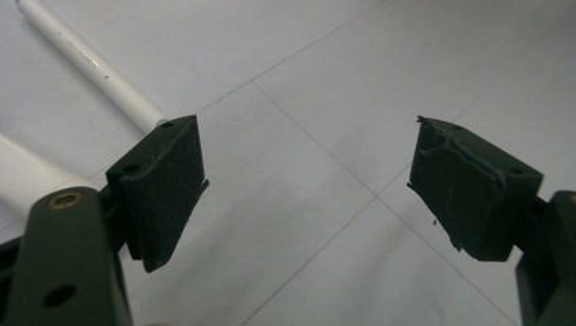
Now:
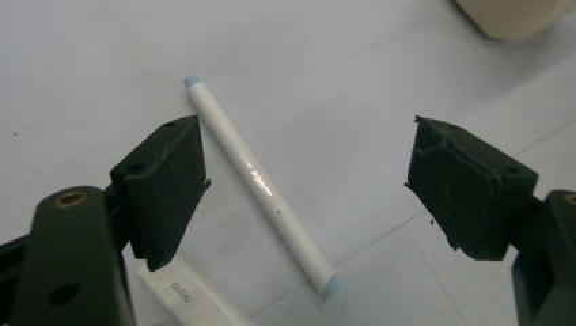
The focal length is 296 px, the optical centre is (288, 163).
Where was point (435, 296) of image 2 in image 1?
[290, 132]
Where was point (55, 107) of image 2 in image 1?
out of view
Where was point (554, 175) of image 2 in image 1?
[399, 24]
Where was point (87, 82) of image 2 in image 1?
out of view
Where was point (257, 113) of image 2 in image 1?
[100, 23]
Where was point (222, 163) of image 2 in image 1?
[59, 64]
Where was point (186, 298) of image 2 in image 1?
out of view
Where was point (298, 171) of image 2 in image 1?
[140, 58]
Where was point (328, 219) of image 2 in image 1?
[171, 89]
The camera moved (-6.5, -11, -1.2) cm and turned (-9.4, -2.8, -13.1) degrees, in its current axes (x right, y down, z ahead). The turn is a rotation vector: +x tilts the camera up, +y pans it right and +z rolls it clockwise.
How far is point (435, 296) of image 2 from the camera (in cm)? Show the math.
In image 1: (290, 132)
Lens distortion: small
Corrected for the turn = (290, 132) rotated by (9.4, 2.8, 13.1) degrees = (318, 85)
Parallax in y = 85 - 296 = -211 px
Pixels from centre = 85 - 163 = -78 px
Depth = (focal length × move down - pixels from centre × move ahead) / parallax = (296 × (-11) - (-78) × (-1.2)) / (-211) = (-3256 - 93.6) / (-211) = -3349.6 / (-211) = 15.9 cm
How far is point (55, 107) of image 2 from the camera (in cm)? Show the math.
In image 1: out of view, so can't triangulate
Estimated depth ≈ 17.2 cm
